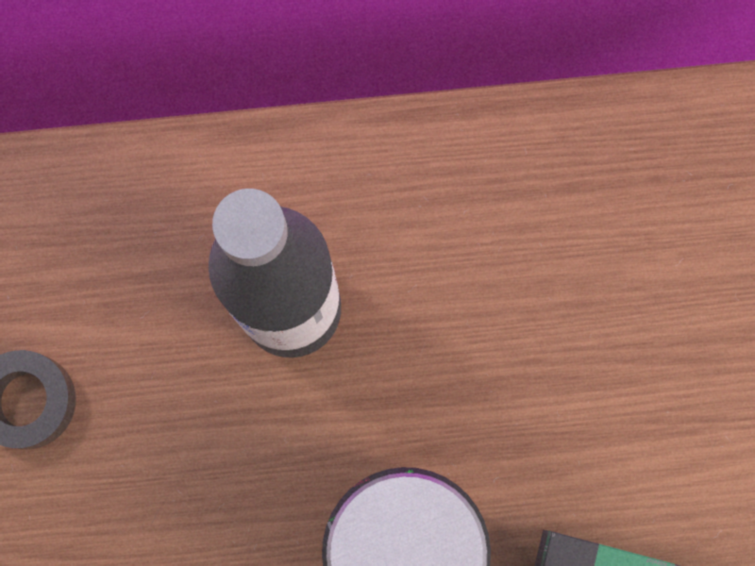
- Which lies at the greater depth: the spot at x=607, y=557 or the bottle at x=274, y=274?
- The spot at x=607, y=557 lies farther out.
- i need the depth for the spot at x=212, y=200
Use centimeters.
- 76.6 centimeters.
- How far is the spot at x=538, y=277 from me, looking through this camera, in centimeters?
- 75.6 centimeters or so.
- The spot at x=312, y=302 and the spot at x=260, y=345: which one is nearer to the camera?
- The spot at x=312, y=302 sits closer.
